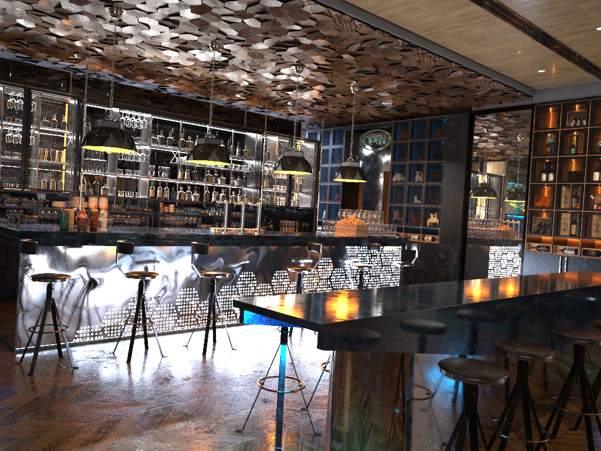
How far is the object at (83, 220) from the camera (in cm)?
543.0
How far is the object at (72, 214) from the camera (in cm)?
557.1
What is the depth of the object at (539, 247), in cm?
864.5
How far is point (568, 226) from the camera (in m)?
8.37
